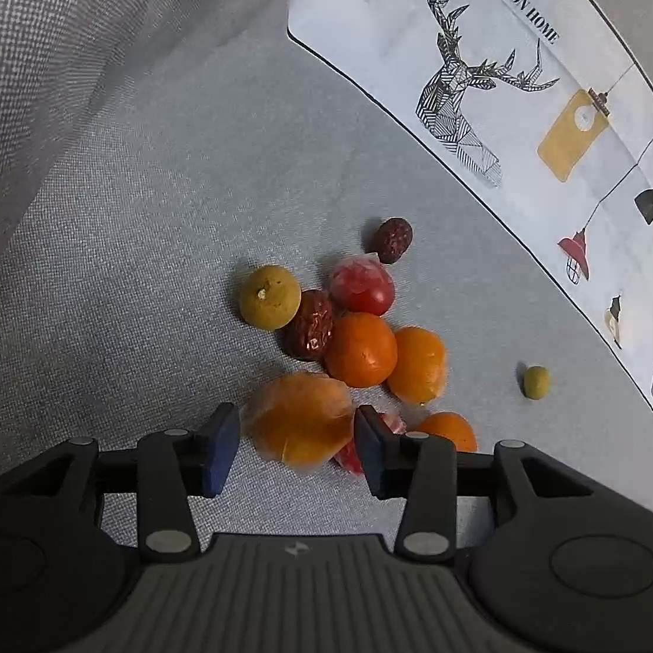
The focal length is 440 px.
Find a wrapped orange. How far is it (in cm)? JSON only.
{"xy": [300, 423], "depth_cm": 15.5}
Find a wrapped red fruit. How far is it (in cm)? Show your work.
Location: (362, 285)
Edges: (328, 277), (395, 288)
Size in pixels = sqrt((395 - 328)^2 + (288 - 277)^2) = 68 px
Real size: about 3.5 cm
Depth = focal length * real size / size in pixels = 440 * 3.5 / 68 = 22.6 cm
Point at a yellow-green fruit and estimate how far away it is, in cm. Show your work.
Location: (270, 297)
Edges: (258, 328), (279, 266)
Size in pixels = sqrt((279 - 258)^2 + (328 - 266)^2) = 65 px
Real size: about 2.8 cm
Depth = focal length * real size / size in pixels = 440 * 2.8 / 65 = 19.0 cm
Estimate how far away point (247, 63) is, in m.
0.249
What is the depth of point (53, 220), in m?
0.149
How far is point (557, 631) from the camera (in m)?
0.037
